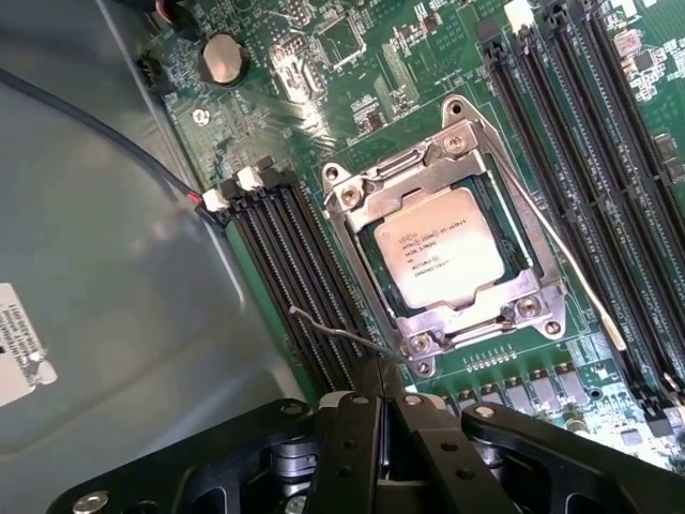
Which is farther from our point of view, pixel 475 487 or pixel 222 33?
pixel 222 33

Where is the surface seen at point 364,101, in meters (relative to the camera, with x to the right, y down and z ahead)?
(0.009, -0.067, 0.174)

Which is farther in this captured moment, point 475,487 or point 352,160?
point 352,160

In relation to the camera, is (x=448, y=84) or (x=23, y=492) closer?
(x=23, y=492)

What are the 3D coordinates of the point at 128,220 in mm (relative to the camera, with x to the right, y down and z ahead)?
(-83, -16, 162)

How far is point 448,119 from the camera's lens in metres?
0.165

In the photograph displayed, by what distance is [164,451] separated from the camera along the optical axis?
88 mm

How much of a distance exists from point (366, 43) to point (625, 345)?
156 mm

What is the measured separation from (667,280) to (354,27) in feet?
0.502

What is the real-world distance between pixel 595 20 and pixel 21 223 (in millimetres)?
195

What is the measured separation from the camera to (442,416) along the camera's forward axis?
0.354 feet

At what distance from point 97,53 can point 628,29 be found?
20.8cm

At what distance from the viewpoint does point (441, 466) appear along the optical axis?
8.0 centimetres

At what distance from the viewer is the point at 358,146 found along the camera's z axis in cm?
17.9

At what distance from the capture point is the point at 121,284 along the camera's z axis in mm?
148

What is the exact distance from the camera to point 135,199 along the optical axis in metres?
0.169

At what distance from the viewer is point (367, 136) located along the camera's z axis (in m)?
0.177
